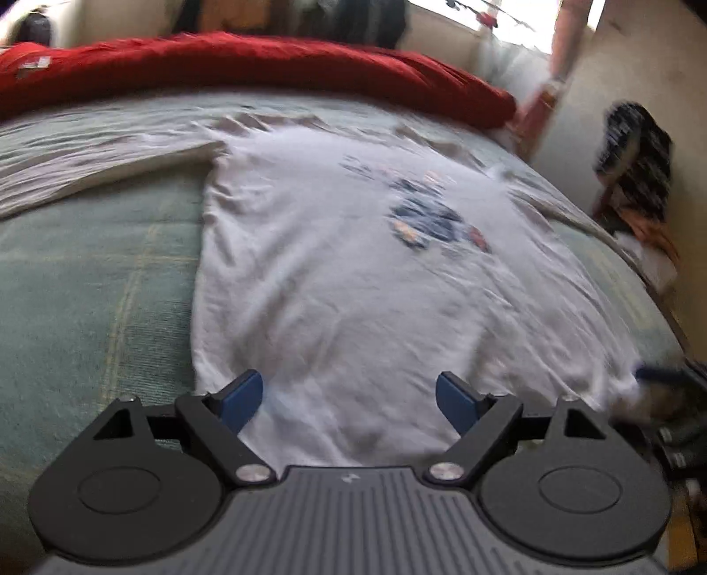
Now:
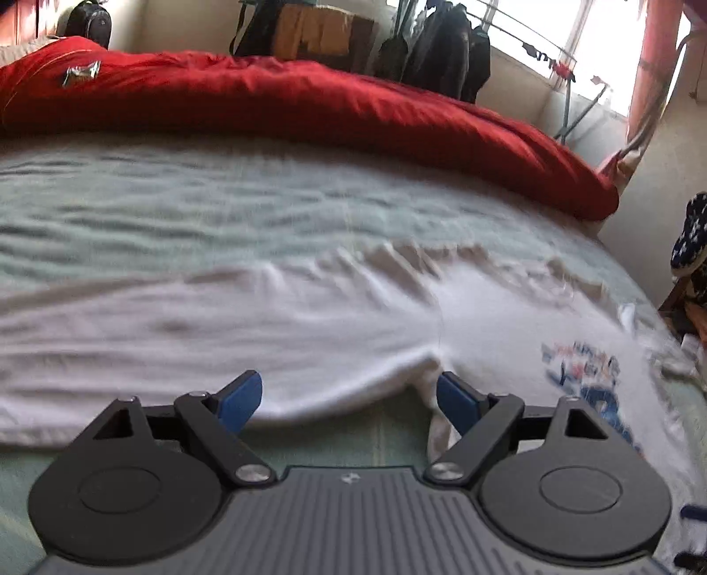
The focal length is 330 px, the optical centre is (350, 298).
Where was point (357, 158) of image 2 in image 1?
[241, 89]
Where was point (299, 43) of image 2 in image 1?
[223, 21]
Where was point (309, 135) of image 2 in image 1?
[205, 80]
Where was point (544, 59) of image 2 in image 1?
[467, 10]
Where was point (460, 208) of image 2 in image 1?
[320, 106]
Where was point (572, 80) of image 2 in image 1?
[494, 25]
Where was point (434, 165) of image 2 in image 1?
[312, 87]
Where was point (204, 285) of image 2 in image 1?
[104, 148]
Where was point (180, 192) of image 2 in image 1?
[102, 121]
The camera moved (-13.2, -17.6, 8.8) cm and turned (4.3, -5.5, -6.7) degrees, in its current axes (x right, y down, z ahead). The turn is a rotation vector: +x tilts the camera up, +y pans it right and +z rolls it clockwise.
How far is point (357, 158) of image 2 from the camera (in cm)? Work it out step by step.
In image 1: (241, 89)
Lens distortion: too large to triangulate
Estimated depth: about 51.5 cm
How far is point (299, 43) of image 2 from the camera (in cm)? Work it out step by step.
In image 1: (223, 21)
Lens distortion: too large to triangulate
Estimated depth: about 122.2 cm
